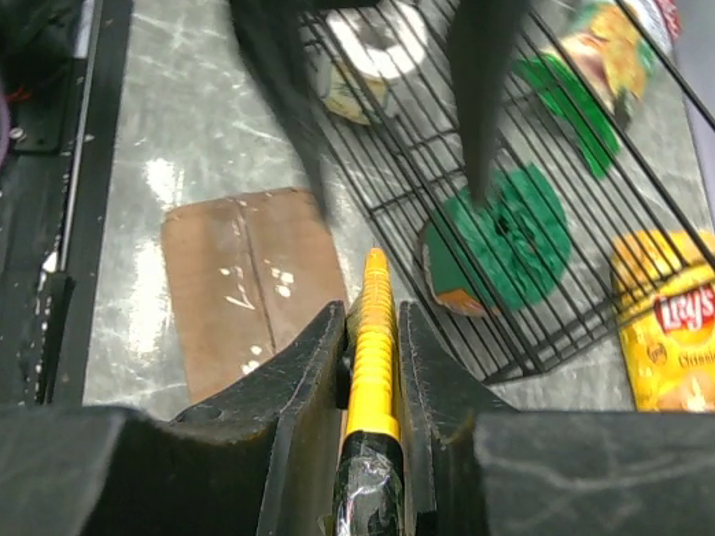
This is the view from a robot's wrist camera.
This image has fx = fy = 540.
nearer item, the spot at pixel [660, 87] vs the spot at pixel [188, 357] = the spot at pixel [188, 357]
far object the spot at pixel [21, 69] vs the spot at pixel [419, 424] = the spot at pixel [21, 69]
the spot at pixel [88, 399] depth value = 50.4 centimeters
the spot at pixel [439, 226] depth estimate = 45.0 centimeters
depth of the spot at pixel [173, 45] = 61.1 centimeters
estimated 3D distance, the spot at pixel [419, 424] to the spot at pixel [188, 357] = 26.5 centimeters
